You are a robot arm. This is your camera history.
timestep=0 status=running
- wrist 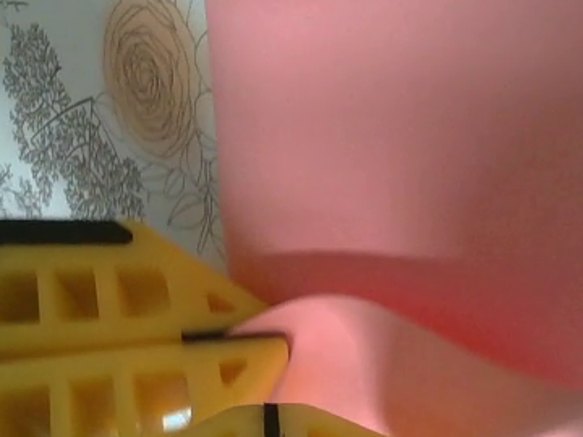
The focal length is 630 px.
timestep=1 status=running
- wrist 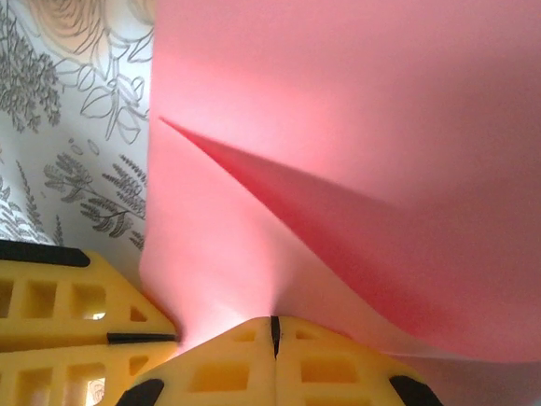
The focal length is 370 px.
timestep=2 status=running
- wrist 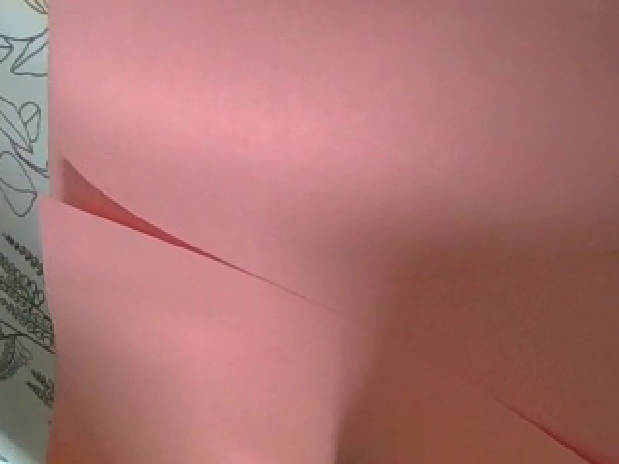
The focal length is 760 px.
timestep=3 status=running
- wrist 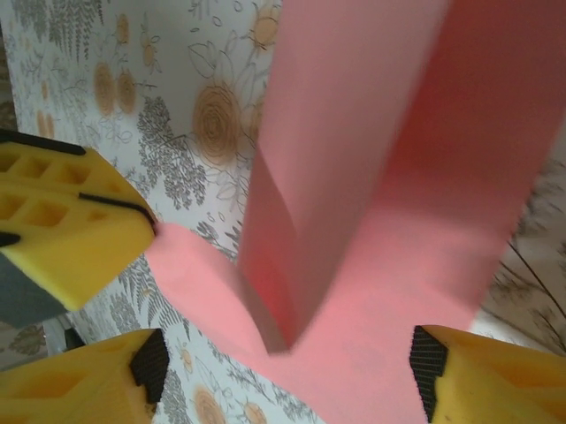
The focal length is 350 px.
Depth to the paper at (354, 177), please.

0.122 metres

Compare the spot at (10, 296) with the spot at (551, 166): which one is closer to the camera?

the spot at (551, 166)

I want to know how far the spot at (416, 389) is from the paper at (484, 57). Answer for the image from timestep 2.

0.036 metres

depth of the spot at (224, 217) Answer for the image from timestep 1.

0.091 metres

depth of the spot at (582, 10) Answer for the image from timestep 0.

0.077 metres

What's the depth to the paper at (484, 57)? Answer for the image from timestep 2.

0.065 metres

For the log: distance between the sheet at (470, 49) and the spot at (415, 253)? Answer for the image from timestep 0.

0.034 metres

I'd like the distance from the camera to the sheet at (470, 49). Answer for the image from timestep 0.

0.089 metres

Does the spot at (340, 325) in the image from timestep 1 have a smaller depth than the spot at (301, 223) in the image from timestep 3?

yes

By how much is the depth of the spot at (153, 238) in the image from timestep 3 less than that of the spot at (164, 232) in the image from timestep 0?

0.037 metres

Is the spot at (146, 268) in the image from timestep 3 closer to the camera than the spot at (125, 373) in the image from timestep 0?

no

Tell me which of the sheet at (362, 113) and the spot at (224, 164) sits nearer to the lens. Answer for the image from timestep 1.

the sheet at (362, 113)

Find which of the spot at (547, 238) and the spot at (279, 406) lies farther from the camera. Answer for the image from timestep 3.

the spot at (279, 406)

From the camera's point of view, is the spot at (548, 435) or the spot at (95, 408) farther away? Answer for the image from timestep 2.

the spot at (95, 408)

